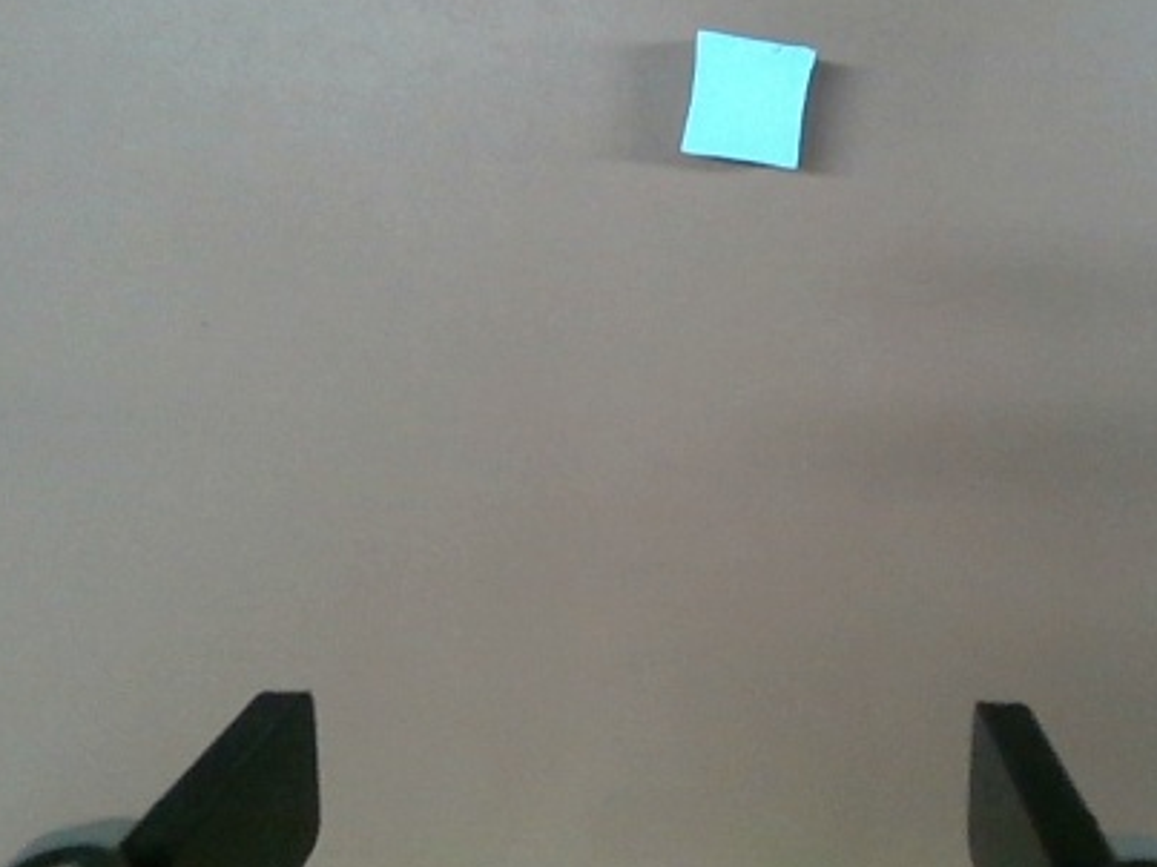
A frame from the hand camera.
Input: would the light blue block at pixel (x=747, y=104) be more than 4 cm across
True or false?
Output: True.
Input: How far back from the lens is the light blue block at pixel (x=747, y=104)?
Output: 54.0 cm.
